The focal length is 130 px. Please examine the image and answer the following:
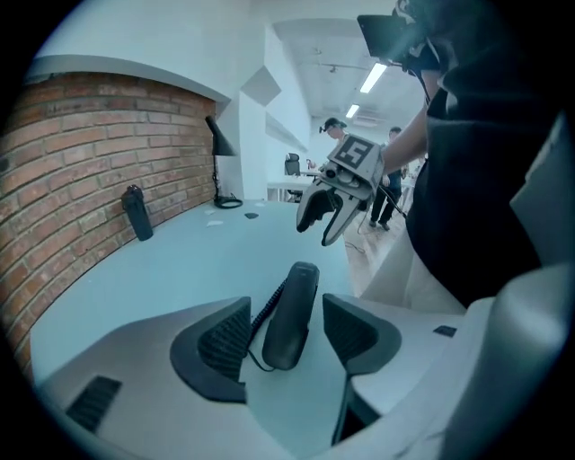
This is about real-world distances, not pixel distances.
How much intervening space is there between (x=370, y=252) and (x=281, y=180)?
1572 millimetres

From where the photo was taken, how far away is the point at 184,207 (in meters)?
0.638

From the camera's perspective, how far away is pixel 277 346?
0.450ft

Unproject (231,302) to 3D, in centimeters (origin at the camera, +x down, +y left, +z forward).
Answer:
(4.6, 3.5, 7.7)

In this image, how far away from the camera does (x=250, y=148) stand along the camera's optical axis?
857 mm

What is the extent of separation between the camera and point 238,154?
77.6 cm

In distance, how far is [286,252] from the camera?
38.5 centimetres

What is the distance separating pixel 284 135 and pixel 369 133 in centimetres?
393.6

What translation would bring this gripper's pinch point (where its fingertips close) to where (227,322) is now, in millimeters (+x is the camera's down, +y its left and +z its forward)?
(-3, 40, -48)

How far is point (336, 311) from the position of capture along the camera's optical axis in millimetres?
76

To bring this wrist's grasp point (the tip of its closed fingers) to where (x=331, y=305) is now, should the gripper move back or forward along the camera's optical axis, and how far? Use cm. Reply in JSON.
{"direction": "back", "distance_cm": 2.9}

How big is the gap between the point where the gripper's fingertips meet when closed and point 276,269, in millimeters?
225

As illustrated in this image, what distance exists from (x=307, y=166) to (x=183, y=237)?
4298 mm

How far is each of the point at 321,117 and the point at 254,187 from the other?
513.4cm

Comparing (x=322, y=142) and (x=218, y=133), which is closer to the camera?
(x=218, y=133)

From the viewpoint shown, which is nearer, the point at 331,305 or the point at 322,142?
the point at 331,305

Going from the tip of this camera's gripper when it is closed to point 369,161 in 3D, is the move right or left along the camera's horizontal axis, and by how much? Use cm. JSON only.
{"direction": "right", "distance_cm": 11.9}

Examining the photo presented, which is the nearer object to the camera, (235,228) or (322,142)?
(235,228)

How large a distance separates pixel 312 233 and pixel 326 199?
0.229 metres

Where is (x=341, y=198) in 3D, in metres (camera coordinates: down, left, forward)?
(-0.055, -0.095, 0.225)

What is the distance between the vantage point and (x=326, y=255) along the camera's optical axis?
0.381 meters

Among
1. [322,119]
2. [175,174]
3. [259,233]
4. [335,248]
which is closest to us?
[335,248]

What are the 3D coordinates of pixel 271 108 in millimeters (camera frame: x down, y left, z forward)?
(-1272, 160, 1144)

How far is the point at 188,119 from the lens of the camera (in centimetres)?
50.9

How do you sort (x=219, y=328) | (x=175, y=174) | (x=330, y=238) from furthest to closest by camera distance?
(x=175, y=174)
(x=330, y=238)
(x=219, y=328)

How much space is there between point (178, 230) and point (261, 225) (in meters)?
0.347

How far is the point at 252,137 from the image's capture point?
2.799ft
